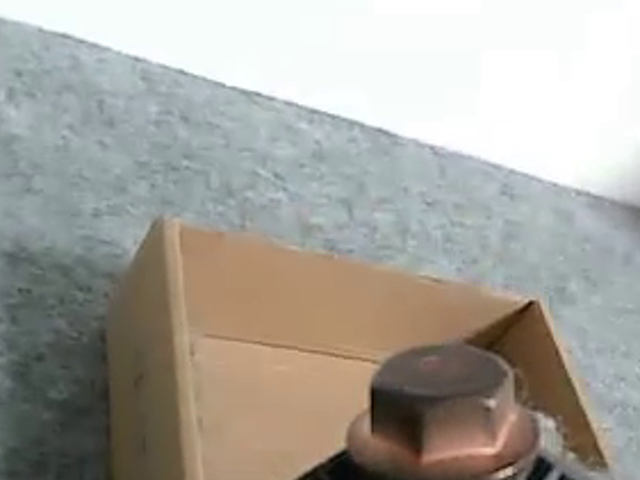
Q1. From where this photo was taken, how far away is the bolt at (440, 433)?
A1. 109 mm

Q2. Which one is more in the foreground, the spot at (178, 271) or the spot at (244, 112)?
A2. the spot at (178, 271)

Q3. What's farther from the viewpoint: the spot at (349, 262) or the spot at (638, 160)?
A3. the spot at (638, 160)

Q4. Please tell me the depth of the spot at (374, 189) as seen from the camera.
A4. 520 mm

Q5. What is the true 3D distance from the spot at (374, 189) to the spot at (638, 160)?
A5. 199 mm

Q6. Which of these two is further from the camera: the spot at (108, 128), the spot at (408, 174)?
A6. the spot at (408, 174)

